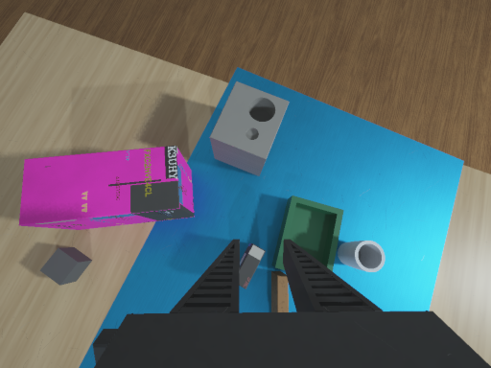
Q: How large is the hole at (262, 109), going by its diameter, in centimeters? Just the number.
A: 3
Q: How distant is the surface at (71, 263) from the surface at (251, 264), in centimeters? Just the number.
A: 19
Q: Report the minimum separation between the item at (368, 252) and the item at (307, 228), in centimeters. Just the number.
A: 1
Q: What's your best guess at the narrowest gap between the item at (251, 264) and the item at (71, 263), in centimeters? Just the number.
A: 16
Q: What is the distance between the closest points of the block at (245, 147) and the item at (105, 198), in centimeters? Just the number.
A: 3
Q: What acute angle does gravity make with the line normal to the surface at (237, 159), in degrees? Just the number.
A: 90
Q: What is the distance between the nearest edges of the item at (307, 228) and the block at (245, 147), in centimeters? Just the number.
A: 5
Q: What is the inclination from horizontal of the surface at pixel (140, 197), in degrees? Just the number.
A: 0
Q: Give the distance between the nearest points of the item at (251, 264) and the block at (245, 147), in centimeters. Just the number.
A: 8
